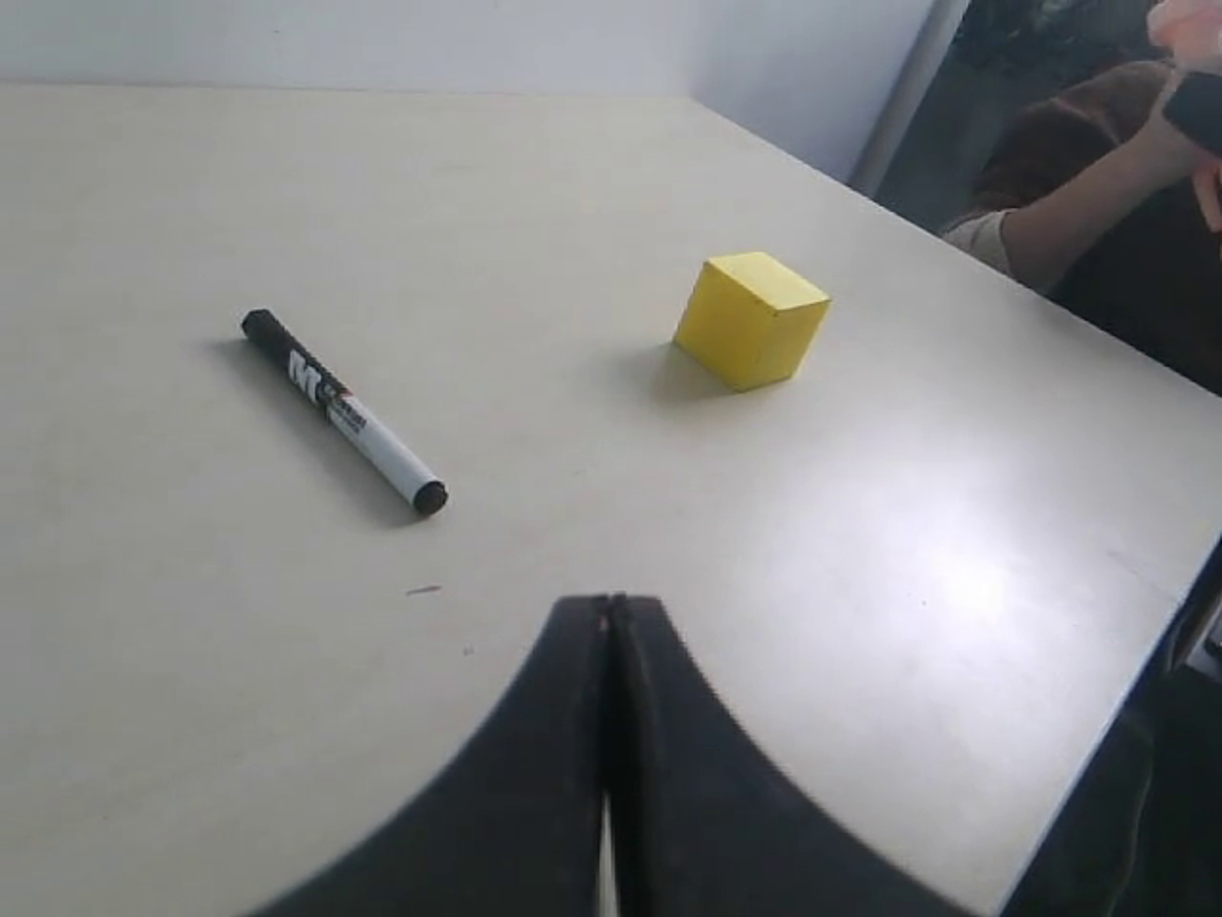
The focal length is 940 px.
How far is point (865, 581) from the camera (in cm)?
45.4
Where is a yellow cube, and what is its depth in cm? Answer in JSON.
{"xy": [753, 316], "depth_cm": 54.9}
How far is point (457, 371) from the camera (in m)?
0.49
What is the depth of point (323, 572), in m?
0.36
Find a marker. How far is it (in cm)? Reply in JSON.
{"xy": [409, 476], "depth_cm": 39.6}
